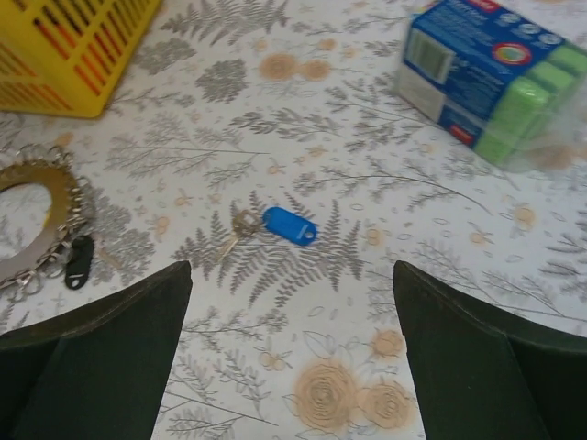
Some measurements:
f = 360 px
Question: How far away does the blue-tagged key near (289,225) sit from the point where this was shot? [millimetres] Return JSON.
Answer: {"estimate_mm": 295}

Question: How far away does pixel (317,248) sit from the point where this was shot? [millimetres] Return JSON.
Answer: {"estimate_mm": 288}

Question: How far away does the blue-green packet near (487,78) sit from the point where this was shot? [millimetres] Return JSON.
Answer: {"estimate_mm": 249}

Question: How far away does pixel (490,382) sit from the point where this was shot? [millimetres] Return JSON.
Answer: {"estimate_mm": 75}

